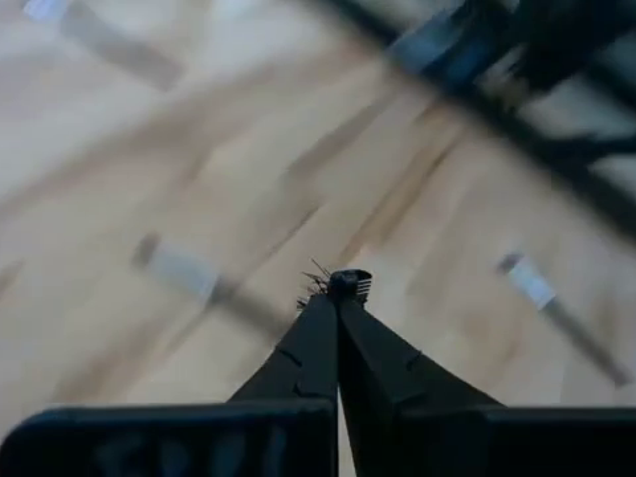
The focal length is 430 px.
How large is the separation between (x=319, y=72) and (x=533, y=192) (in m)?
0.27

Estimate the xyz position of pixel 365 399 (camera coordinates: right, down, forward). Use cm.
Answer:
(0.8, 2.8, 7.6)

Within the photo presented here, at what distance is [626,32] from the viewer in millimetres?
693

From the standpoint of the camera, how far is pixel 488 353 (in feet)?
1.04

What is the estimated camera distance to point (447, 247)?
14.47 inches

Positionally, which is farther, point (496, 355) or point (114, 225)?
point (496, 355)

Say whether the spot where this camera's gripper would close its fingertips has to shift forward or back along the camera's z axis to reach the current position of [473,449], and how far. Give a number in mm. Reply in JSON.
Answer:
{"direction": "back", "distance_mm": 69}

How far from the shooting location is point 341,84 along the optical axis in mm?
451

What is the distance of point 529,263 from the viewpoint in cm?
40.0

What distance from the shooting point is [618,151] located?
45.7 centimetres

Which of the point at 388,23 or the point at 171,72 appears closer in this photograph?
the point at 171,72

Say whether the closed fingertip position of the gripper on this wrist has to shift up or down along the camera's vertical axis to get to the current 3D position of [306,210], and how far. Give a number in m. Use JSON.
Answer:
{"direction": "up", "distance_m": 0.042}

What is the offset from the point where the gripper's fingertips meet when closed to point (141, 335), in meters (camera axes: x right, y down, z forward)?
(-0.100, 0.032, 0.114)

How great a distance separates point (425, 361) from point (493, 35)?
0.51 meters

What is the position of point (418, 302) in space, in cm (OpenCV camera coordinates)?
(7.3, 4.7, 31.8)

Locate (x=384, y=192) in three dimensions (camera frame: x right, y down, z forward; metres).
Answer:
(0.058, -0.040, 0.376)

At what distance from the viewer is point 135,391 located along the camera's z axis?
207 mm

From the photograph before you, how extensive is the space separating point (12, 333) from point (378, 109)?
37.3 cm

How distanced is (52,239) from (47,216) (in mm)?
16

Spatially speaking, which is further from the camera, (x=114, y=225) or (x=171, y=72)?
(x=171, y=72)

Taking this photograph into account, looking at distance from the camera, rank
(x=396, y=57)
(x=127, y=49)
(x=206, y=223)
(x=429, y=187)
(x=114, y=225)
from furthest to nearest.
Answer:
(x=396, y=57)
(x=429, y=187)
(x=127, y=49)
(x=206, y=223)
(x=114, y=225)

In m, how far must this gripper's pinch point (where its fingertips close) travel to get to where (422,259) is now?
0.25

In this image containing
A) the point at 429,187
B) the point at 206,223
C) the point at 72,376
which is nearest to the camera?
the point at 72,376

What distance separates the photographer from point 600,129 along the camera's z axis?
63.6 cm

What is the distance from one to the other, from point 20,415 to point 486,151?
47.8 centimetres

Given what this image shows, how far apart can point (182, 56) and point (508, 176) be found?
1.167 feet

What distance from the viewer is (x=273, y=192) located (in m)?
0.32
